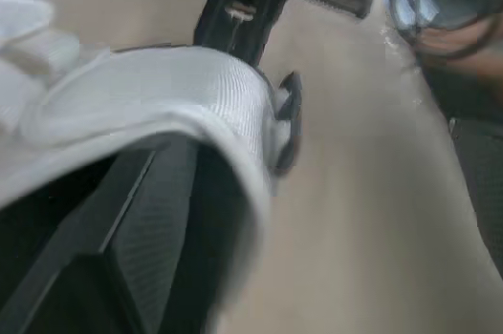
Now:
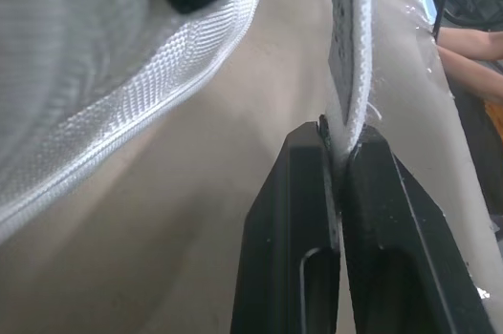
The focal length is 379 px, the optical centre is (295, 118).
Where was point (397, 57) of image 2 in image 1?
[390, 103]
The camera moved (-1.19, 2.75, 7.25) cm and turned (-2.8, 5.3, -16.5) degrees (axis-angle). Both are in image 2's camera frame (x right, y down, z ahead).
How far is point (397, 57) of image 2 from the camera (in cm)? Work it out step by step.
In image 1: (390, 103)
Lens distortion: small
Corrected for the turn = (390, 103) rotated by (2.8, -5.3, 16.5) degrees = (357, 107)
Parallax in y = 107 - 57 = 50 px
Pixels from centre = 107 - 118 = -11 px
Depth = (focal length * move down - pixels from centre * move ahead) / parallax = (379 * 2.75 - (-11) * 7.25) / 50 = (1042.25 - (-79.75)) / 50 = 1122 / 50 = 22.4 cm
